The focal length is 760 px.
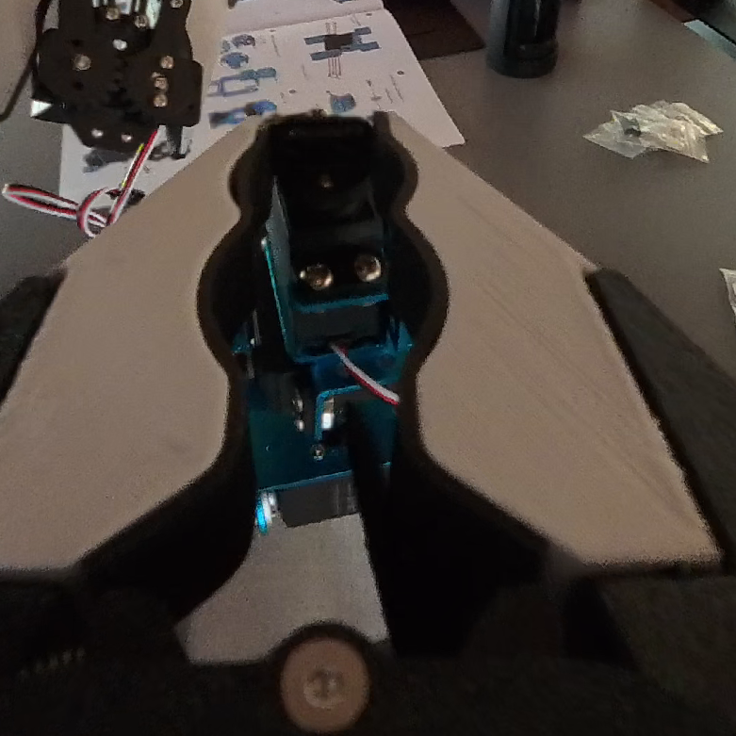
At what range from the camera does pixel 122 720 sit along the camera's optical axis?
0.055 metres

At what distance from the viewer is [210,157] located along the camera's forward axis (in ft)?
0.367

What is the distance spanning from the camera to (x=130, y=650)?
6.2 centimetres

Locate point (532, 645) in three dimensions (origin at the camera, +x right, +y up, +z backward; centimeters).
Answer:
(1.2, -1.9, -6.3)

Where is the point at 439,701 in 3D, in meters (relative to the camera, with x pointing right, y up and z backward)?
(0.004, -0.021, -0.057)

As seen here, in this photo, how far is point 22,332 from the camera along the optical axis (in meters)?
0.085

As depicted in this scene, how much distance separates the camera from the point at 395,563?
21.6 centimetres

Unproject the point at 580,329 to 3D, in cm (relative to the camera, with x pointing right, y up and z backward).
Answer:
(2.4, 0.6, -8.8)

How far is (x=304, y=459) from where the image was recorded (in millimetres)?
201

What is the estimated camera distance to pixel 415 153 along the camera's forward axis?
115 mm

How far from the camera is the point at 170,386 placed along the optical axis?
0.080 metres

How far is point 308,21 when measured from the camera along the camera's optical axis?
624 millimetres
